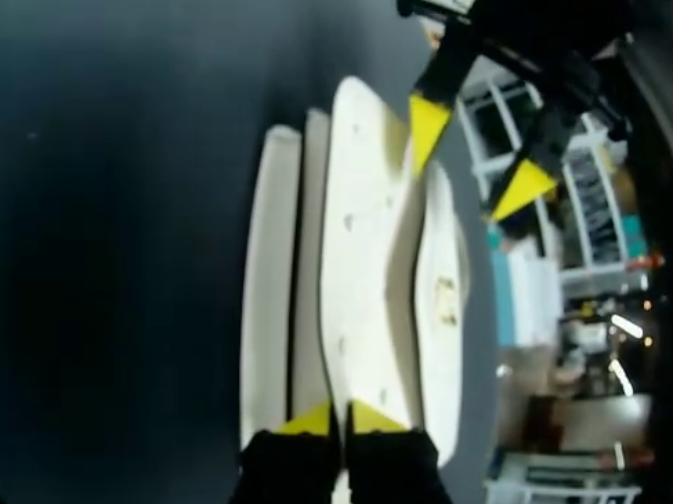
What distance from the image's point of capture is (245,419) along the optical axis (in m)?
0.117

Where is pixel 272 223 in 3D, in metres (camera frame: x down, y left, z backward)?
(-0.016, 0.033, -0.153)

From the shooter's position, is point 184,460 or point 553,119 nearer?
point 184,460

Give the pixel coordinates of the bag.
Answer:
[359, 252]

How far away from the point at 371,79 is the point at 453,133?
8.76 inches

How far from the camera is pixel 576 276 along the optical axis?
5.999 ft

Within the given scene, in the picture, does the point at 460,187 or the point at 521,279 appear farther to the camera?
the point at 521,279

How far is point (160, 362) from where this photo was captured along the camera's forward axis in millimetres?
100

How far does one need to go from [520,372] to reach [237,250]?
13.284 feet

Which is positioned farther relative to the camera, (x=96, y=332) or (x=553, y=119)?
(x=553, y=119)

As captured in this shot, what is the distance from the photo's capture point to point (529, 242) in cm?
237.6

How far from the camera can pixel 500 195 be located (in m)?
0.136

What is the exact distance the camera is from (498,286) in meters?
1.496

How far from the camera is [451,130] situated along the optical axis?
423mm

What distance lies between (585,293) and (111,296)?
3.271m

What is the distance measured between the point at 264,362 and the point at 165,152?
0.372 ft

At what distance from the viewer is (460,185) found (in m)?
0.386

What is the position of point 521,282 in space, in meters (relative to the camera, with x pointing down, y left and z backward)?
(0.138, -1.030, -1.405)
